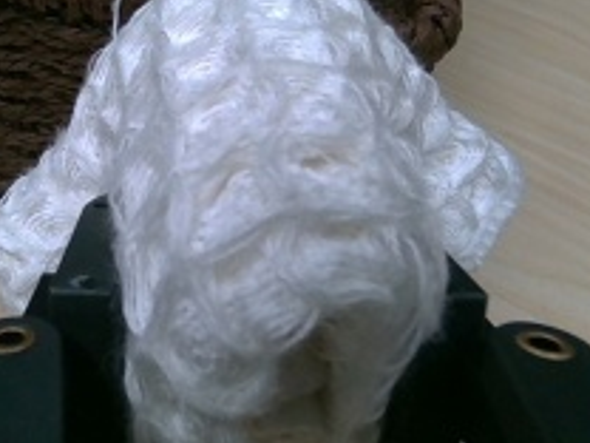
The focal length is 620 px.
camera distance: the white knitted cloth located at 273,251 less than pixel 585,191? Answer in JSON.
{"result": true}
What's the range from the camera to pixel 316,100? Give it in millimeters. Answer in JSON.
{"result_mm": 72}
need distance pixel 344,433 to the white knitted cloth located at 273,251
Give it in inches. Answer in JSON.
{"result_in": 1.1}
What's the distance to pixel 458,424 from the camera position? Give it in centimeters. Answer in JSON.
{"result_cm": 8.2}
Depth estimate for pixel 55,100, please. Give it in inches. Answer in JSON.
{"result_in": 6.5}
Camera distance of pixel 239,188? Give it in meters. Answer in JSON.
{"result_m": 0.066}
